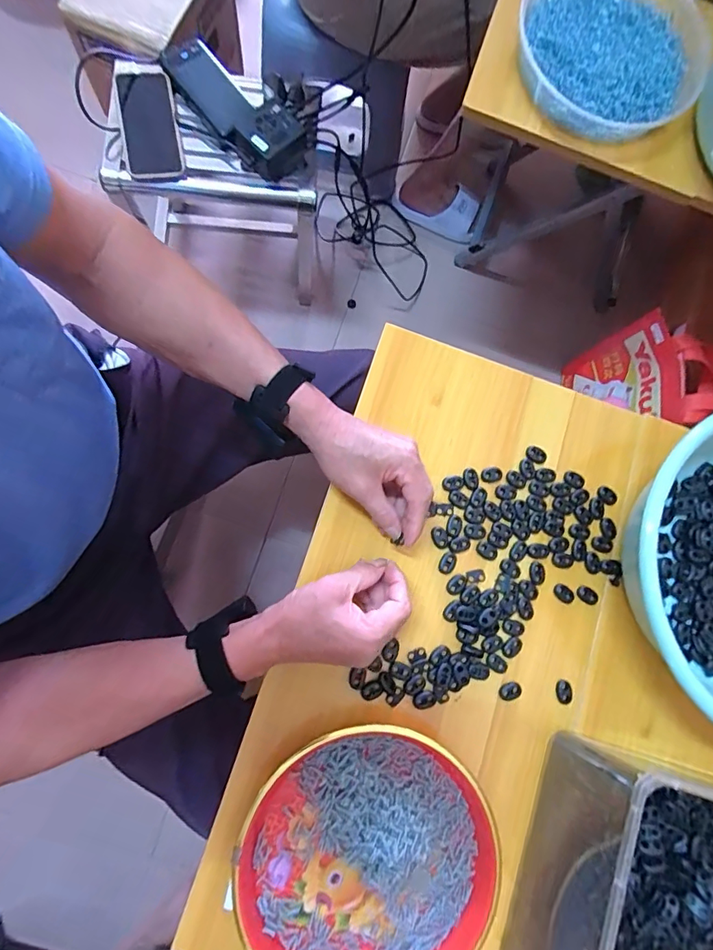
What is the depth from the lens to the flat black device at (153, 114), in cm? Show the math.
Opposite edges: (140, 64), (157, 180)
Real span parallel to the image plane ≈ 16.6 cm
Apparent span = sqrt((157 - 140)^2 + (180 - 64)^2) = 117 px
Focal length ≈ 460 px
Distance from the camera = focal length * real span / apparent span = 460 * 16.6 / 117 = 65.3 cm
